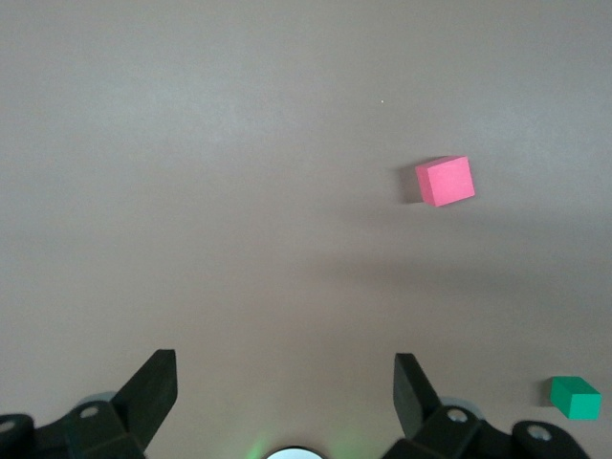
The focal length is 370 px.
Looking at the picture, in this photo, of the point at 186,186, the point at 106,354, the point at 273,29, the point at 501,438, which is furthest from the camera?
the point at 106,354

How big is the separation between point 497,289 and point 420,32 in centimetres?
43.2

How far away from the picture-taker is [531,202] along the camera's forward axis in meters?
0.598

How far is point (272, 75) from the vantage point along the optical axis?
1.829 ft

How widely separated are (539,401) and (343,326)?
39.3 cm

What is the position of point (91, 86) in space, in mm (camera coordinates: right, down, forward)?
(-333, -225, 561)

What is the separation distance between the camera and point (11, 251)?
61.5 cm

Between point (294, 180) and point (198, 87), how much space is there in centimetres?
20.2

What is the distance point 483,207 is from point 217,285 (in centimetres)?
45.8

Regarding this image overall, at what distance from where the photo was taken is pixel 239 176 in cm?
58.9

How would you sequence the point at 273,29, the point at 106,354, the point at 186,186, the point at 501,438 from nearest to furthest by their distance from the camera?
the point at 501,438, the point at 273,29, the point at 186,186, the point at 106,354

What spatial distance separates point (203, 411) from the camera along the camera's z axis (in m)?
0.679

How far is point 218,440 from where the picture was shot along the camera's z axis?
0.692 m

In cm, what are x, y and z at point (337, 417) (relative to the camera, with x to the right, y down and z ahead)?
(5.2, 34.0, 68.1)

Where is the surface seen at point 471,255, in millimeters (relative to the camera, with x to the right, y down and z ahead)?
(272, 37, 617)

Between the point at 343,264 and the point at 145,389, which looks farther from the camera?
the point at 343,264

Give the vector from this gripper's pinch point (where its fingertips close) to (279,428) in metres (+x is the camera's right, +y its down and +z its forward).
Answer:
(-0.044, 0.301, 0.522)

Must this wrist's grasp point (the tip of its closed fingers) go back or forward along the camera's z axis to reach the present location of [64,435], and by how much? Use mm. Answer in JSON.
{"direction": "back", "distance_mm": 67}

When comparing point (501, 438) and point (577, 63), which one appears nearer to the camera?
point (501, 438)

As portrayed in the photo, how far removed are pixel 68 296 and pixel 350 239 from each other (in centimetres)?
49.3

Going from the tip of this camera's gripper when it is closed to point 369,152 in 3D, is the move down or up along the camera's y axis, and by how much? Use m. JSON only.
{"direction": "up", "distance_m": 0.189}

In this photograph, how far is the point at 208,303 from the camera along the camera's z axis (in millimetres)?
635

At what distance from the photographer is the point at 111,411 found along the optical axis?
0.105 m

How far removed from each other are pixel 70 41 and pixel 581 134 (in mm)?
795

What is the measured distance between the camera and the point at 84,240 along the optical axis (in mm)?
612

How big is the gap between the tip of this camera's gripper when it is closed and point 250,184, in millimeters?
458

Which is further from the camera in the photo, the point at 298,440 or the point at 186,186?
the point at 298,440
